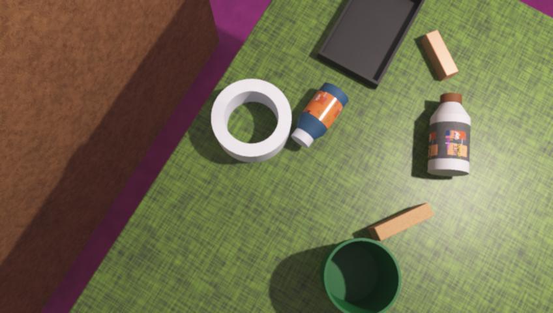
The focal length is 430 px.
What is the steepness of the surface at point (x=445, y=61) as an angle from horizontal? 0°
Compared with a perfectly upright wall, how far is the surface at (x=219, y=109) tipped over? 90°
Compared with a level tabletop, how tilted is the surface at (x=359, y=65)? 0°
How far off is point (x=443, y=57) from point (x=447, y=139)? 13.5 centimeters
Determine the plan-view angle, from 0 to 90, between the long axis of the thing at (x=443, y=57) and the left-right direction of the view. 68°
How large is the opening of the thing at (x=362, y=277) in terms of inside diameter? 8.7 centimeters
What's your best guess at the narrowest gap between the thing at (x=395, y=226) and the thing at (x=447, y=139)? 4.7 centimeters
